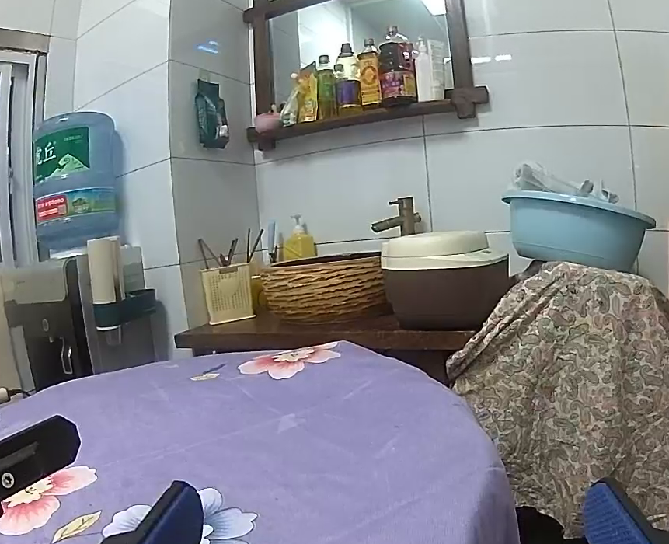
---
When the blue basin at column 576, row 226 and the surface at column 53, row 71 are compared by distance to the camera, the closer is the blue basin at column 576, row 226.
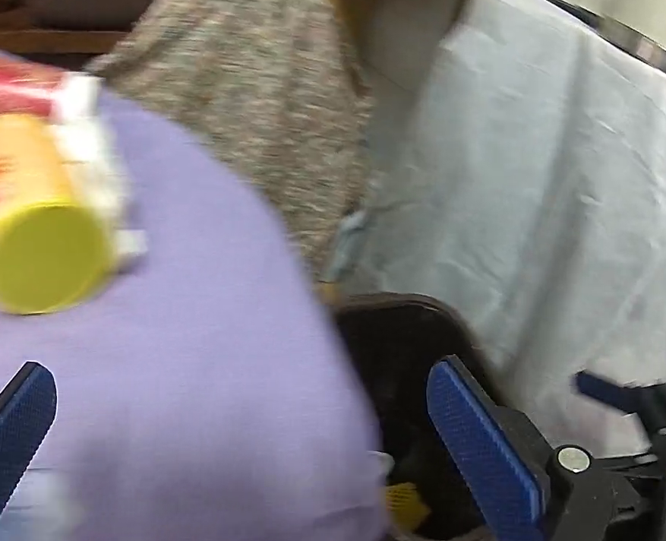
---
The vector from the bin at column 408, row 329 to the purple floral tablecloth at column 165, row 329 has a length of 0.41 m.
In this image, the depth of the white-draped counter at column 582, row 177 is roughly 0.48 m.
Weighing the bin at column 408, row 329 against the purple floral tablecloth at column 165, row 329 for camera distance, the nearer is the purple floral tablecloth.
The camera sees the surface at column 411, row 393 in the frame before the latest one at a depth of 0.54 m.
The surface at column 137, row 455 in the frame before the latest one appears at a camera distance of 0.47 m.
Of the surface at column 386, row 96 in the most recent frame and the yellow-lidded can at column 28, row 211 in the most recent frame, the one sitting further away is the surface at column 386, row 96 in the most recent frame.
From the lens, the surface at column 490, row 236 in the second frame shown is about 0.61 m away.
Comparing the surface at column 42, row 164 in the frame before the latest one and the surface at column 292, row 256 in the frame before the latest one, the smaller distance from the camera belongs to the surface at column 42, row 164 in the frame before the latest one.
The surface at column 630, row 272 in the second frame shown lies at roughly 0.42 m from the camera.
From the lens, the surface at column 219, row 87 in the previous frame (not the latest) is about 1.44 m away.
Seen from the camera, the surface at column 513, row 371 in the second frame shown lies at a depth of 0.57 m.
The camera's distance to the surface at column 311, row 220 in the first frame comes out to 1.53 m.
